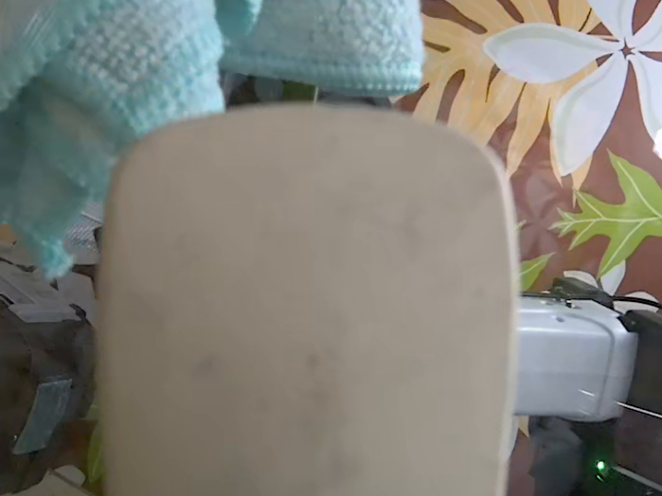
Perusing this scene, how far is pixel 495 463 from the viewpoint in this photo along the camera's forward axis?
2.65 inches

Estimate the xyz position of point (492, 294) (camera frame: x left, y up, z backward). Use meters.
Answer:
(-0.016, -0.004, -0.065)

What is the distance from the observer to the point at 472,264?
65mm

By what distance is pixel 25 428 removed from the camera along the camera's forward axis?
0.61 m

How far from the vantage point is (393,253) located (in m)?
0.06

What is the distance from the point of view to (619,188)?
716 millimetres

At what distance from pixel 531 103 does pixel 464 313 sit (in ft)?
2.31

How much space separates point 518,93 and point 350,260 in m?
0.71

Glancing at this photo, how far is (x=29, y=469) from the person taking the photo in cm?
66.4

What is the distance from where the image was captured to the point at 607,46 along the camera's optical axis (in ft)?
2.32

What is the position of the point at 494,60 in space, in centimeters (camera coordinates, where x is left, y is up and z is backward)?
(-18.3, 19.8, -72.1)

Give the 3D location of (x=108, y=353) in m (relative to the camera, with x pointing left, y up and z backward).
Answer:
(0.022, -0.010, -0.063)

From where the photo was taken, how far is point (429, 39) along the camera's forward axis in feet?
2.38

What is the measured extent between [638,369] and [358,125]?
0.32m

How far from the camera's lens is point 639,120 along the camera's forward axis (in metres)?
0.71
